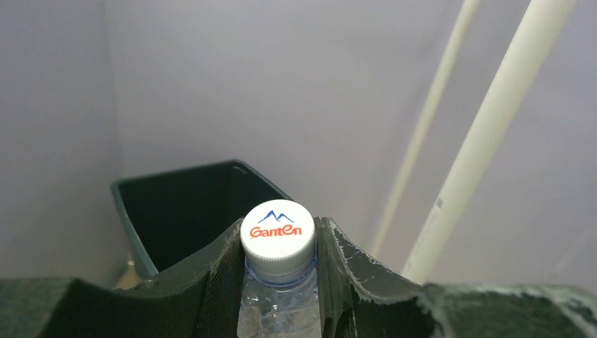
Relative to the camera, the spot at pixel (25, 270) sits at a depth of 0.493m.
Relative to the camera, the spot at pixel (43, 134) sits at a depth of 0.488m.
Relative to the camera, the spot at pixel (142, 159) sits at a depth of 0.741m.
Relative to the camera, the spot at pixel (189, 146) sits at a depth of 0.724m.
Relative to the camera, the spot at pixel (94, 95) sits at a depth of 0.602m.
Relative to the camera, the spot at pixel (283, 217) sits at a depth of 0.126m.
